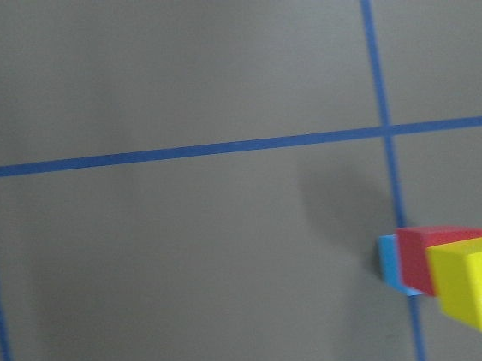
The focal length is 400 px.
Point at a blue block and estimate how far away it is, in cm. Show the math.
Pixel: (388, 243)
Opposite edges: (380, 236), (406, 294)
Size in pixels = sqrt((406 - 380)^2 + (294 - 236)^2) = 64 px
True size: about 5.9 cm
Depth = focal length * true size / size in pixels = 400 * 5.9 / 64 = 36.9 cm
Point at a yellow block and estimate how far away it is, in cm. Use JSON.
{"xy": [473, 301], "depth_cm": 26.1}
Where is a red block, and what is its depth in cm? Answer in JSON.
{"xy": [414, 239], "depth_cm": 32.6}
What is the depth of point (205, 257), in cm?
39.2
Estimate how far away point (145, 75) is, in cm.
39.1
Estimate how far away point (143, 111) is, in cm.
39.1
